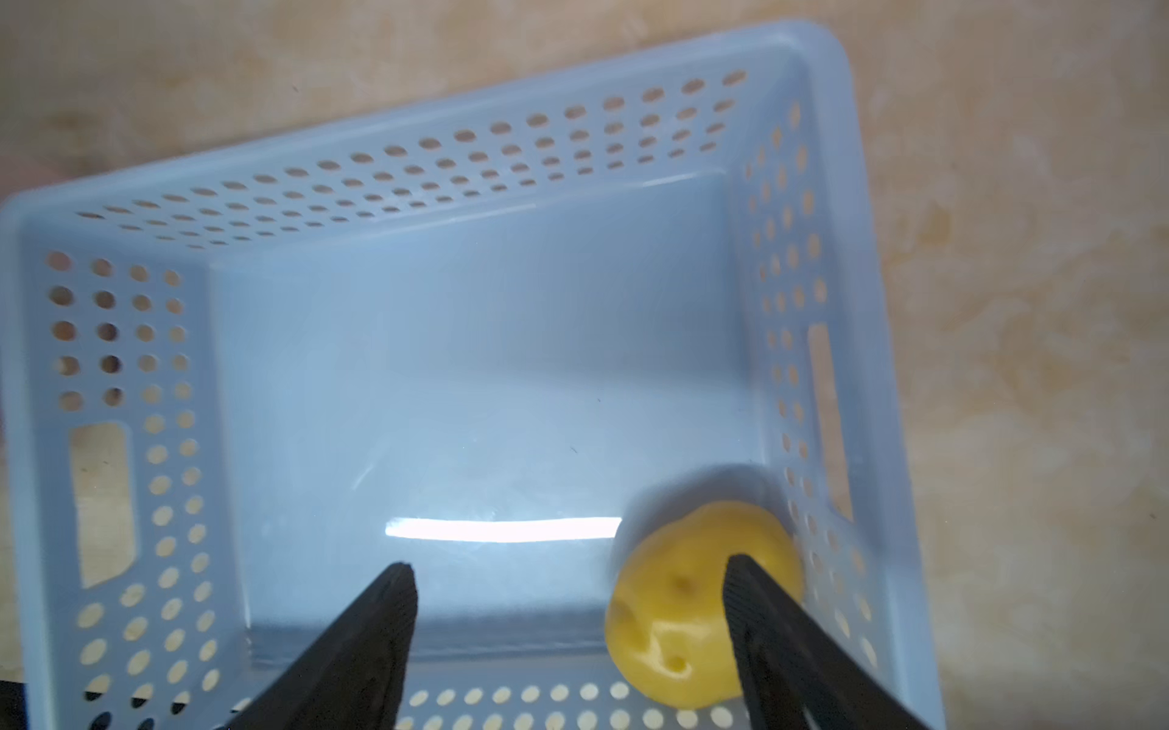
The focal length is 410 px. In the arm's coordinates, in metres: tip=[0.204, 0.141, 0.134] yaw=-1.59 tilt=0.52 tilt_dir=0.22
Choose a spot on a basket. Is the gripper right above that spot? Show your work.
Basket: pixel (403, 333)
Where the gripper would land: (604, 464)
Error right in the image ≈ -0.113 m
Error up in the image ≈ 0.066 m
Image right, in the arm's axes = (cos(yaw), sin(yaw)) = (cos(-1.59), sin(-1.59)) = (-0.019, -1.000)
Image up, in the arm's axes = (-sin(yaw), cos(yaw)) = (1.000, -0.019)
Move = error right × image right + error up × image up = -0.113 × (-0.019, -1.000) + 0.066 × (1.000, -0.019) = (0.068, 0.112) m
New position = tip + move = (0.204, 0.141) + (0.068, 0.112) = (0.272, 0.253) m
Length of the move = √(0.068² + 0.112²) = 0.131 m
Lined up (within 0.02 m)? 0.131 ≥ 0.02, so no
